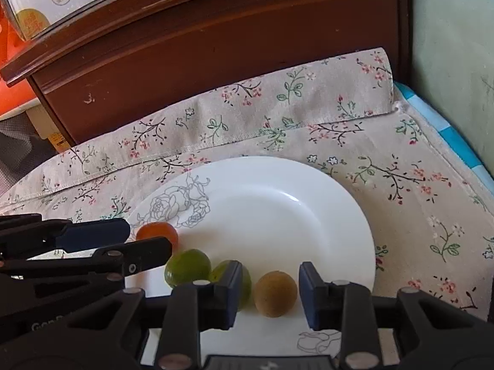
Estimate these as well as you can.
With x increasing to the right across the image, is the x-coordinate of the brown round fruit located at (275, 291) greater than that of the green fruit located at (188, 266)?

yes

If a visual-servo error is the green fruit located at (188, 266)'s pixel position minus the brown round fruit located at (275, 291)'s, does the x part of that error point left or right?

left

